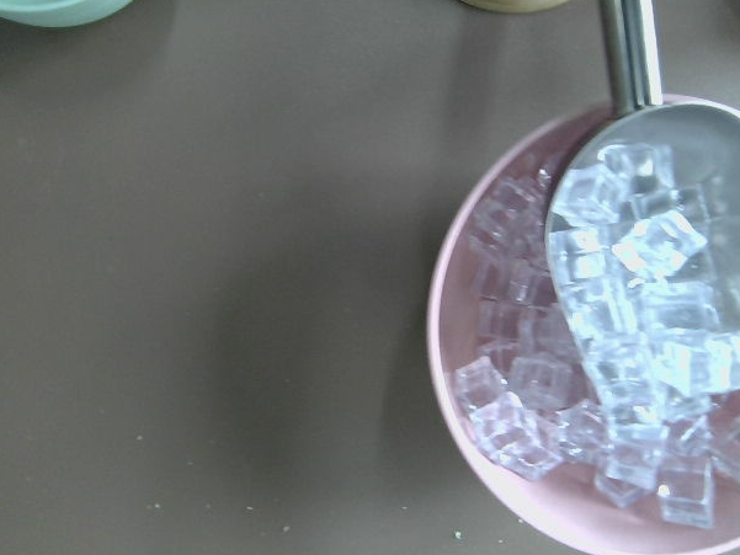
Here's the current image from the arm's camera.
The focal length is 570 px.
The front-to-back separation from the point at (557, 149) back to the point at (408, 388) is 8 cm.
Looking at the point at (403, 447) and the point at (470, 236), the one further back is the point at (403, 447).
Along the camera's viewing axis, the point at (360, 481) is 33 cm out.
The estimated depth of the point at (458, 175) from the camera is 34 cm.
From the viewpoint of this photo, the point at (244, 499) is 32 cm away.
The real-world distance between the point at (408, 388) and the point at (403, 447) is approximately 3 cm.
